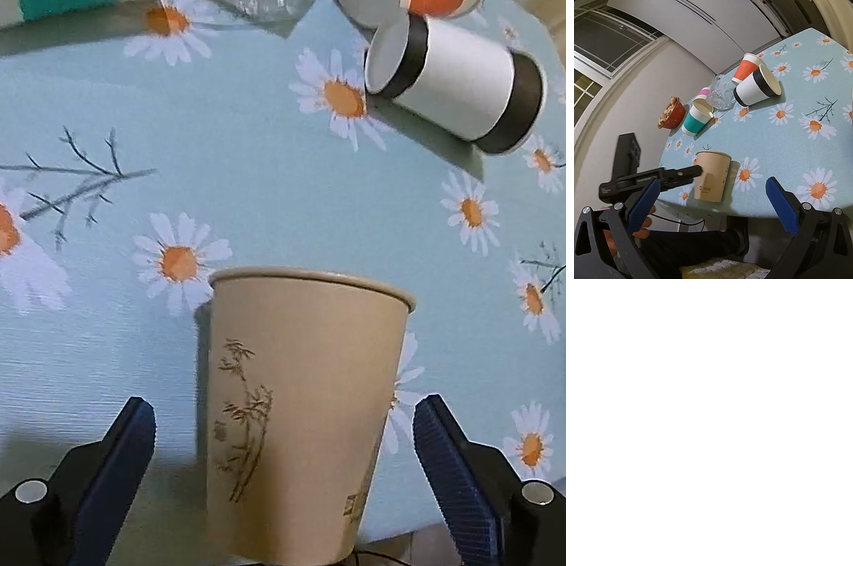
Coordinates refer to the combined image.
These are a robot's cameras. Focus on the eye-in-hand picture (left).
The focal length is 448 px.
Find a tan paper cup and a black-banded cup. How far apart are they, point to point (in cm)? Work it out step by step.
Tan paper cup: pixel (299, 420), depth ~ 11.7 cm
Black-banded cup: pixel (458, 85), depth ~ 20.8 cm
Offset in the image plane ~ 16.9 cm
Depth offset = 20.8 - 11.7 = 9.1 cm
Total distance = sqrt(offset in the image plane**2 + depth offset**2) = sqrt(16.9**2 + 9.1**2) = 19.2 cm
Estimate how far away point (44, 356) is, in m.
0.141
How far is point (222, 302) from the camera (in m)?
0.131
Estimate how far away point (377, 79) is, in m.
0.227
